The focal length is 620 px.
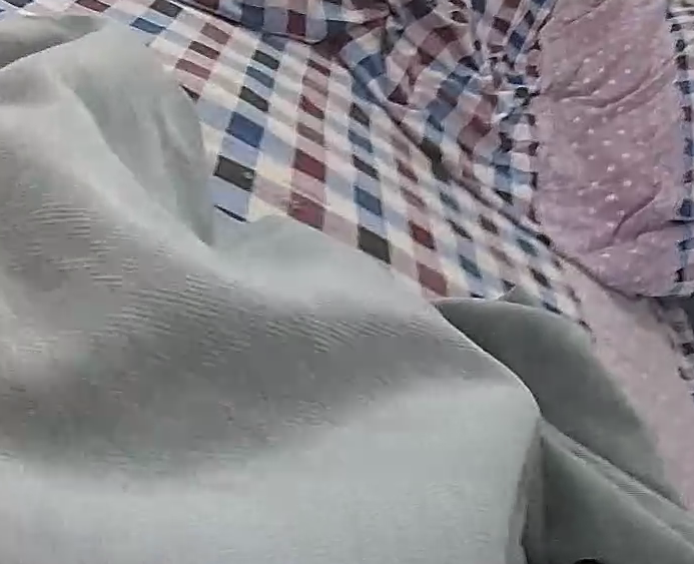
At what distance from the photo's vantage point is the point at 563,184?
2.329 ft

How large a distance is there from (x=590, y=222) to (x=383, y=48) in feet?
1.059

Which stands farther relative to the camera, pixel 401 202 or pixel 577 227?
pixel 577 227

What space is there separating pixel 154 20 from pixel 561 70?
566 mm

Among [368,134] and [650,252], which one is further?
[650,252]

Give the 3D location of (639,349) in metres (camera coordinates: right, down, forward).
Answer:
(0.309, 0.066, 0.598)

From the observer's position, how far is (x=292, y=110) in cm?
45.9

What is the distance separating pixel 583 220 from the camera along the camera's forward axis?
70.0 centimetres

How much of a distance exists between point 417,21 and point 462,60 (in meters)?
0.072

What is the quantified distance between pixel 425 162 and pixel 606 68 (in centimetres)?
40.1

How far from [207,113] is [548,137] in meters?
0.481

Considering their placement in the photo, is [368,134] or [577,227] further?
[577,227]

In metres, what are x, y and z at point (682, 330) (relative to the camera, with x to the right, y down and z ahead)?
(0.471, 0.058, 0.775)

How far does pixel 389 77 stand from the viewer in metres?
0.604

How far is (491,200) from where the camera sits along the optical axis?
2.000ft

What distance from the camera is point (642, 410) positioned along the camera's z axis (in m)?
0.501

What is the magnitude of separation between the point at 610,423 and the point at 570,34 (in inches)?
28.03

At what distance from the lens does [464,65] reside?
2.208ft

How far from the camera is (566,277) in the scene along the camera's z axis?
593 millimetres

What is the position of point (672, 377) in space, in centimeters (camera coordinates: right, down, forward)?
(37.2, 10.3, 63.0)

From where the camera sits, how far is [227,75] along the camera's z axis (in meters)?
0.432
